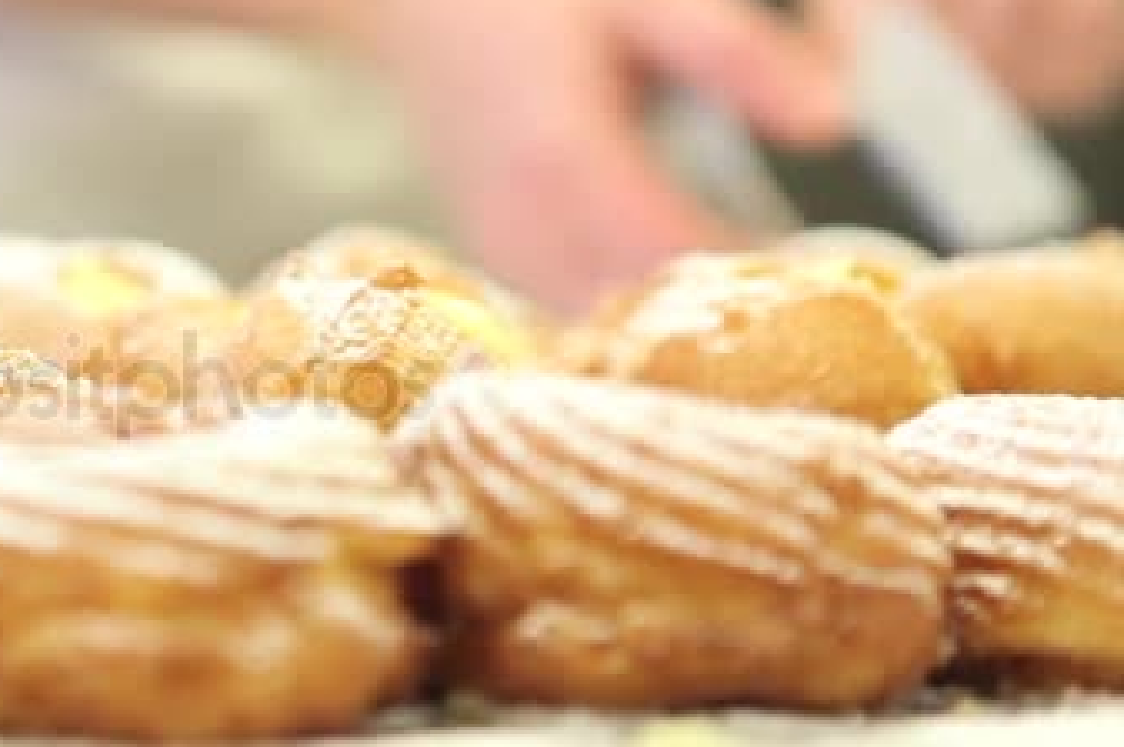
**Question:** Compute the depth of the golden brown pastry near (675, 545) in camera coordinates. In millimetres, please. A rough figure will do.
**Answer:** 526 millimetres

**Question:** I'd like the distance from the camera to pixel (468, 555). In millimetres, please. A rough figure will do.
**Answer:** 534 millimetres

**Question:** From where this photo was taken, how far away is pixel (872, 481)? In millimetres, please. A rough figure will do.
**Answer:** 535 millimetres

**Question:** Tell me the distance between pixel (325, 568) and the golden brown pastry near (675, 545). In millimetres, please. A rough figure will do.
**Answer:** 50 millimetres

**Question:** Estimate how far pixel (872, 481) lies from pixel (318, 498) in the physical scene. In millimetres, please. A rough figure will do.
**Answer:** 80 millimetres

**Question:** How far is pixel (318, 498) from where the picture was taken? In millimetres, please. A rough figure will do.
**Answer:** 513 millimetres

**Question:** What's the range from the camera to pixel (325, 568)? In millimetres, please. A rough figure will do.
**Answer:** 515 millimetres

